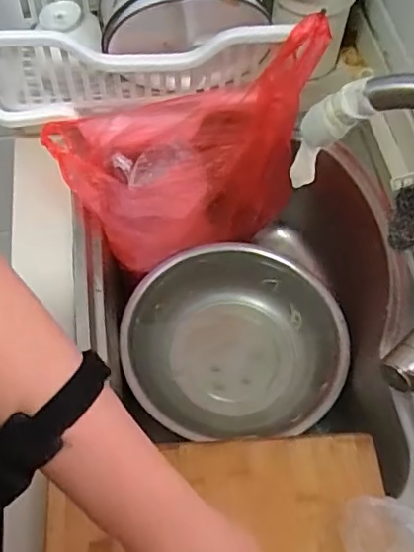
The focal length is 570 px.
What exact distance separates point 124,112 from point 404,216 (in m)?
0.391

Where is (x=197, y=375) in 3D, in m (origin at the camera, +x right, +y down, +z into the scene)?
(-0.015, 0.149, 0.847)

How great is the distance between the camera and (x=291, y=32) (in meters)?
0.689

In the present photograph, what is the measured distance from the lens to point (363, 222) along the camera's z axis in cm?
93.5

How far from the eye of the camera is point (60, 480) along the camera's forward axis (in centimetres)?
33.8

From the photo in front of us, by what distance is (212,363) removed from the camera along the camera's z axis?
0.857 meters

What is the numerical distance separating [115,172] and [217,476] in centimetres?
42.1

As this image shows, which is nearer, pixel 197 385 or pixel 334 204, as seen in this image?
pixel 197 385

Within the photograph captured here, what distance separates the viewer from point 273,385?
833 millimetres

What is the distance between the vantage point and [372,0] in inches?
35.53

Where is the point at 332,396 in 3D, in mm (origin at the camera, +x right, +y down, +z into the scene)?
(171, 165, 779)

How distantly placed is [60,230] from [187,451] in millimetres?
352

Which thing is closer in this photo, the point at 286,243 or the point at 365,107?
the point at 365,107

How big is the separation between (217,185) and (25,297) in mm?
497

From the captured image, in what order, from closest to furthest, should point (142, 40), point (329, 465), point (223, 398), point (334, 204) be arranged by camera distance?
point (329, 465) → point (142, 40) → point (223, 398) → point (334, 204)

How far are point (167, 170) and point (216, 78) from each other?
0.147 meters

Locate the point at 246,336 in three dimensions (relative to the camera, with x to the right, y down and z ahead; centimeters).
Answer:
(6.0, 9.4, 87.1)

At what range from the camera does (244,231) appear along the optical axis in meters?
0.950

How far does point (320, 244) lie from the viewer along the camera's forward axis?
97.9 centimetres

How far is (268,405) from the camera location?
820mm

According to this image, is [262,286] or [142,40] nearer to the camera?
[142,40]

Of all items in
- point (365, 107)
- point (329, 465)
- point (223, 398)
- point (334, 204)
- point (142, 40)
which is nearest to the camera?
point (365, 107)

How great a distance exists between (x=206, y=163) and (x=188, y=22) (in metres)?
0.178
